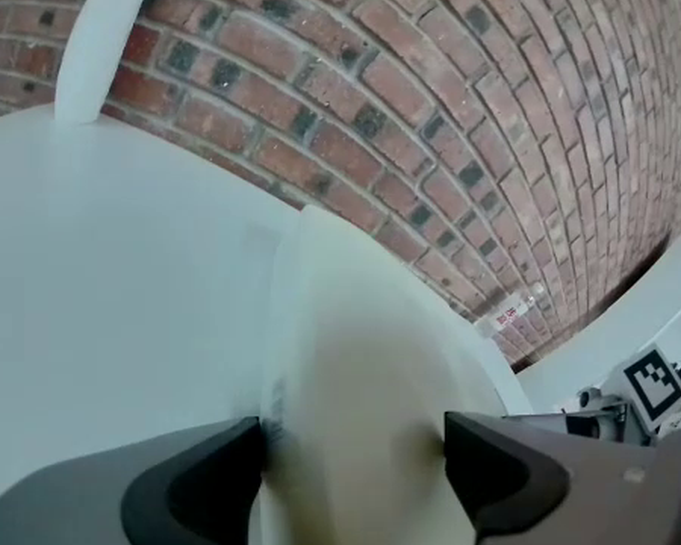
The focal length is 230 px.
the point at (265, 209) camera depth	31.6 cm.
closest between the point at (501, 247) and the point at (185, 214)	The point at (185, 214).
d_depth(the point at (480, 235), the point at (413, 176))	8.7 cm.
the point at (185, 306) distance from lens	16.1 cm.
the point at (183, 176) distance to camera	25.5 cm.
